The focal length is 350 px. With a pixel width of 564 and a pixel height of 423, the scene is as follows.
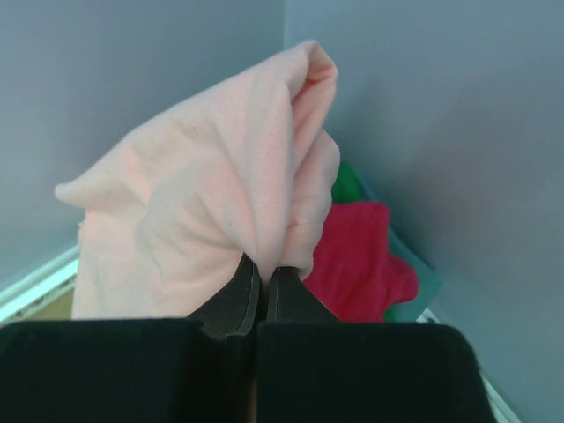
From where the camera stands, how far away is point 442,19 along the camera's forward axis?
0.569ft

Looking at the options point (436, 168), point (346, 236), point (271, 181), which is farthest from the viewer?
point (346, 236)

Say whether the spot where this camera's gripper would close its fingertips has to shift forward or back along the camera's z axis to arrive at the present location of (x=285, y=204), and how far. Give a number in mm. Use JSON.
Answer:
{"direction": "back", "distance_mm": 31}

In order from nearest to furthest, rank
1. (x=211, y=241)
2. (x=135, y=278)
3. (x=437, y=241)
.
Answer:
(x=211, y=241) < (x=135, y=278) < (x=437, y=241)

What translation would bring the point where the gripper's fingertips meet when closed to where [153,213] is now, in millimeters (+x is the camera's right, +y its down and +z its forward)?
(-58, -19, 20)

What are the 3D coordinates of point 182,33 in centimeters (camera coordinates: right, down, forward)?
(-6.9, -12.2, 23.3)

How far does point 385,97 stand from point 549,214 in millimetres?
126

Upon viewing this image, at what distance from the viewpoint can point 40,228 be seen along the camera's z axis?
30.6 centimetres

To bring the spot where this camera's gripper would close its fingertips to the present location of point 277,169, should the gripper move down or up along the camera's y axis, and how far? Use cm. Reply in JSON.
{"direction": "up", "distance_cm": 3.5}

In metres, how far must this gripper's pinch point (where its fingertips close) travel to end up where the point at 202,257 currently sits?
0.032

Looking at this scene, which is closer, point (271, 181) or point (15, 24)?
point (271, 181)

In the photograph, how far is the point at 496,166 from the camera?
0.658 feet

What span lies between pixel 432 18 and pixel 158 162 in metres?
0.159

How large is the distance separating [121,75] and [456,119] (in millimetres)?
217

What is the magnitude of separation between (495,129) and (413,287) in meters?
0.144

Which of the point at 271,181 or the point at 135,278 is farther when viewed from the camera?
the point at 135,278

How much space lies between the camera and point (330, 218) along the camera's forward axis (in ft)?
0.881

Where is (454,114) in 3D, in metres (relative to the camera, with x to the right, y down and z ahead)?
(0.101, -0.059, 0.204)

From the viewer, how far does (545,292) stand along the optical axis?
0.226 metres

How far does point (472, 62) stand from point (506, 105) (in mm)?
28

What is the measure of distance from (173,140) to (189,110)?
0.67 inches

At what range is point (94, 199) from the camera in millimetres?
187

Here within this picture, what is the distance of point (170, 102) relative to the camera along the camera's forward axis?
0.281m

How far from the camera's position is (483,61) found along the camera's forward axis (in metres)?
0.169

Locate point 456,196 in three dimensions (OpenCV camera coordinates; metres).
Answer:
(0.123, -0.012, 0.245)

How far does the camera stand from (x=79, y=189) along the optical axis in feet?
0.613
